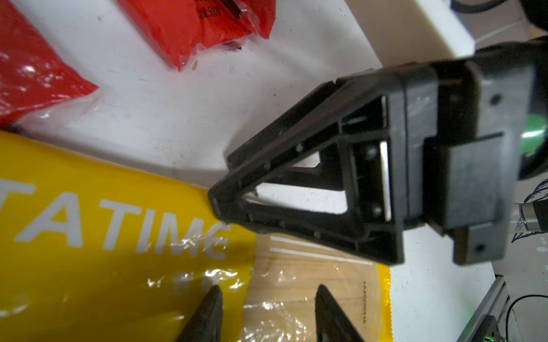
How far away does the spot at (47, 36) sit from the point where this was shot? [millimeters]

96mm

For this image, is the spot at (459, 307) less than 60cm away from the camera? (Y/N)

Y

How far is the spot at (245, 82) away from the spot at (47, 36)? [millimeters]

108mm

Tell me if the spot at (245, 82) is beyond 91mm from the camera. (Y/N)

Y

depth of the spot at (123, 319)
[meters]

0.070m

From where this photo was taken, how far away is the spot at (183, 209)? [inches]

3.6in

